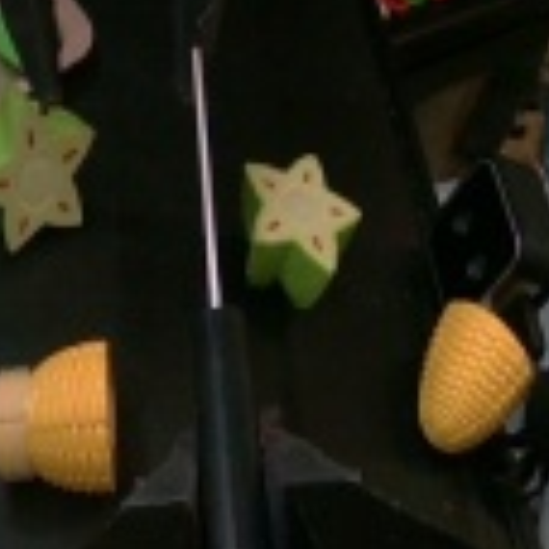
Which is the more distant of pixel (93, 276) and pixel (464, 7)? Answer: pixel (464, 7)
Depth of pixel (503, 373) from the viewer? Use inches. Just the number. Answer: 11.6
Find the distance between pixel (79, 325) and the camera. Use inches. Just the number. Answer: 11.6
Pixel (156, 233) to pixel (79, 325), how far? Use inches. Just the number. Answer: 2.0
